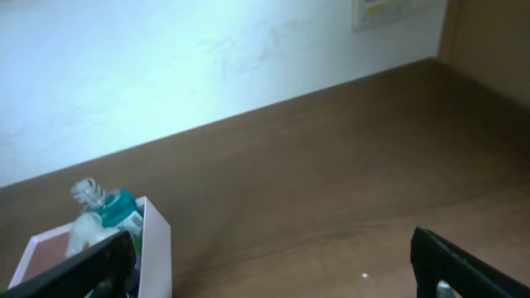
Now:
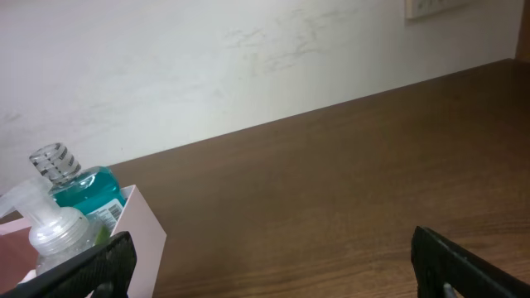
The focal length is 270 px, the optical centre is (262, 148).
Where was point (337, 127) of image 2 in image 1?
[296, 123]
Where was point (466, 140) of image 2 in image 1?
[386, 141]
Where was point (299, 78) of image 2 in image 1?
[263, 77]
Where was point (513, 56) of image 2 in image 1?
[435, 55]
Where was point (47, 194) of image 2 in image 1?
[99, 225]
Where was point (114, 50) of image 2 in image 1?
[91, 59]
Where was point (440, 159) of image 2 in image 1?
[367, 158]
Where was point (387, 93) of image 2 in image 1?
[336, 88]
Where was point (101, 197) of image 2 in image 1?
[125, 212]
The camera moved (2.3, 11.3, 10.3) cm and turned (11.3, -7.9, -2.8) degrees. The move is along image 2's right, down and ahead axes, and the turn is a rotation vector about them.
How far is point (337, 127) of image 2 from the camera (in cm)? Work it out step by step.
In image 1: (296, 123)
Lens distortion: small
Corrected for the turn = (296, 123) rotated by (-11.3, 7.9, 2.8) degrees = (335, 179)
Disparity in y = 179 - 127 = 52 px
Pixels from centre = 179 - 148 = 31 px
Depth = (focal length * move down - pixels from centre * move ahead) / disparity = (270 * 11.3 - 31 * 10.3) / 52 = (3051 - 319.3) / 52 = 2731.7 / 52 = 52.5 cm
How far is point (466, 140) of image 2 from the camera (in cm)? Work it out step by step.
In image 1: (386, 141)
Lens distortion: small
Corrected for the turn = (386, 141) rotated by (-11.3, 7.9, 2.8) degrees = (436, 204)
Disparity in y = 204 - 140 = 64 px
Pixels from centre = 204 - 148 = 56 px
Depth = (focal length * move down - pixels from centre * move ahead) / disparity = (270 * 11.3 - 56 * 10.3) / 64 = (3051 - 576.8) / 64 = 2474.2 / 64 = 38.7 cm
